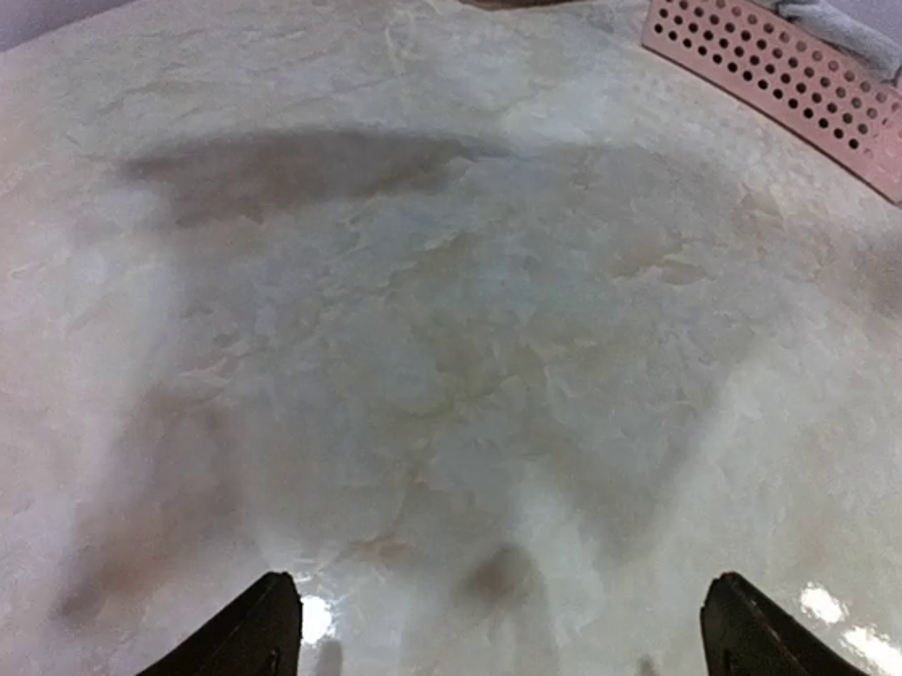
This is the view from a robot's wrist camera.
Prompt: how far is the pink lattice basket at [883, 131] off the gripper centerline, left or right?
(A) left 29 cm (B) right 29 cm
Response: B

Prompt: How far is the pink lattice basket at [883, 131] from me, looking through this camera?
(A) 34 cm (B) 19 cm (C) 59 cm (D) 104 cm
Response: A

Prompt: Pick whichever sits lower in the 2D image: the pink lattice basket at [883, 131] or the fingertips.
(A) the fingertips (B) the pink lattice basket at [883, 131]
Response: A

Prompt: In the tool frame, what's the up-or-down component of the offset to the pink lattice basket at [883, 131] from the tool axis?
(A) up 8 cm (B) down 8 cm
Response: A

